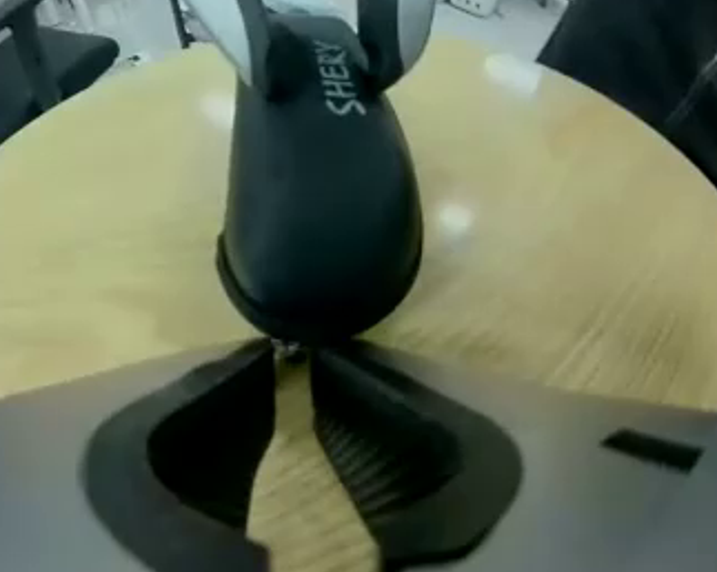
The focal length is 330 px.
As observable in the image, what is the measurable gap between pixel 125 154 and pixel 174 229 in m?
0.060

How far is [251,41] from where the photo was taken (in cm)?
7.6

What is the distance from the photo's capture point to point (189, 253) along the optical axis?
0.424ft

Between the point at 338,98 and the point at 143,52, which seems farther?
the point at 143,52

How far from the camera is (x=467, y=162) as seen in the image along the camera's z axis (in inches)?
6.89

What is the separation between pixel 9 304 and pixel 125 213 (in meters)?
0.068

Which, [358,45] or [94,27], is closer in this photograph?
[358,45]

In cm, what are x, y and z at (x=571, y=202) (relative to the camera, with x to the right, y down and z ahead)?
(12.3, -4.0, 17.8)

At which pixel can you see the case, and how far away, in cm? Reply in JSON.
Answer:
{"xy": [316, 196], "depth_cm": 8.8}

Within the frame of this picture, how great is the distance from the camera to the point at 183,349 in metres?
0.117

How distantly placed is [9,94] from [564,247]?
1.067 m

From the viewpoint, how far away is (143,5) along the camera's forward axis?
4.473ft

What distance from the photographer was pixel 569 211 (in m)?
0.174

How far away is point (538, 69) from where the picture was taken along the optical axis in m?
0.228

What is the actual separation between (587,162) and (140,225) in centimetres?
26.1

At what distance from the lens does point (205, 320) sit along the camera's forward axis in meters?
0.122

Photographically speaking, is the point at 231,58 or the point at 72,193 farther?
the point at 72,193

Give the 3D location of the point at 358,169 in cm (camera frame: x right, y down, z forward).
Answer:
(0.1, -3.3, 9.2)
